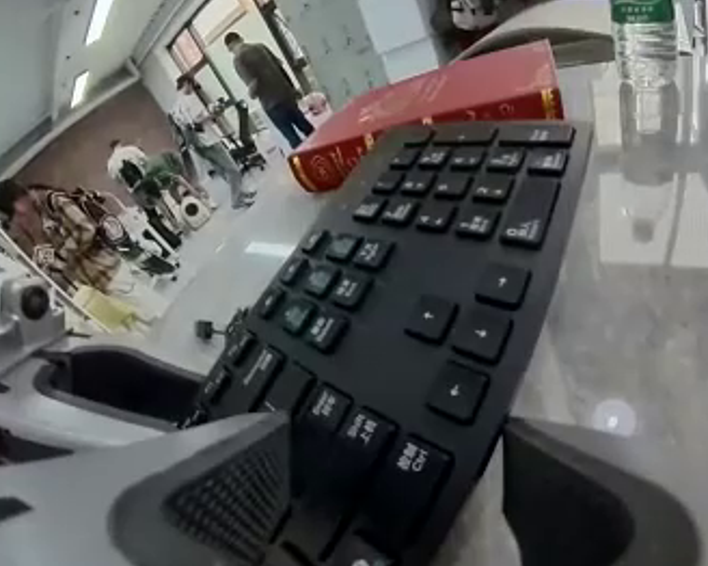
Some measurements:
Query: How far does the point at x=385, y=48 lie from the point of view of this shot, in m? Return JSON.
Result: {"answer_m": 2.29}
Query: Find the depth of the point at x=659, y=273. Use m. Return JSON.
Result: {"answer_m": 0.11}
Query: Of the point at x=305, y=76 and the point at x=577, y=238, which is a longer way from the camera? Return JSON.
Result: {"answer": "point at x=305, y=76"}
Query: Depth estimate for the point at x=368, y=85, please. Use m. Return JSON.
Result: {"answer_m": 2.73}
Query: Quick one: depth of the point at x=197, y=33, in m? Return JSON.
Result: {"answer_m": 3.96}
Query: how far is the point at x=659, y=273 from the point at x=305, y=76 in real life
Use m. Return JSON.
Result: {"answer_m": 4.68}
